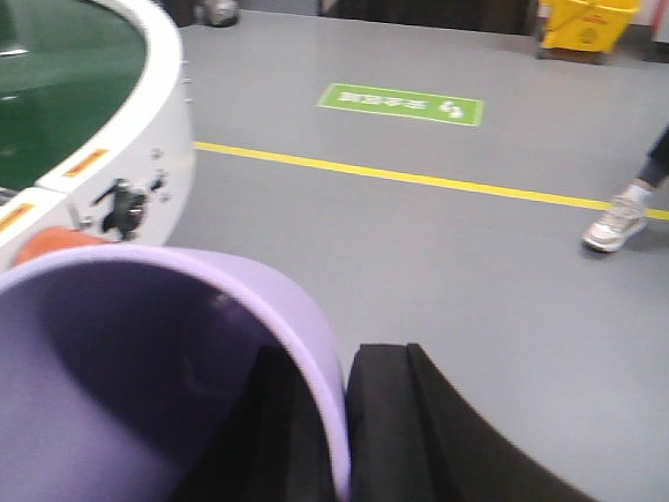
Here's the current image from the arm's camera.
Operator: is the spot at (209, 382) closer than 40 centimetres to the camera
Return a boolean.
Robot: true
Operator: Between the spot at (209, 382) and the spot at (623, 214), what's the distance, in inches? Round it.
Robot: about 78 inches
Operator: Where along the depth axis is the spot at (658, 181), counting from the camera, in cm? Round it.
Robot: about 189 centimetres
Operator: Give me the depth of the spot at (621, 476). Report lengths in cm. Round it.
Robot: about 133 centimetres
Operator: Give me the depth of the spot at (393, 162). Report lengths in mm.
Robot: about 2356 millimetres
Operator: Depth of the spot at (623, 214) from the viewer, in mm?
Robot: about 1892 millimetres
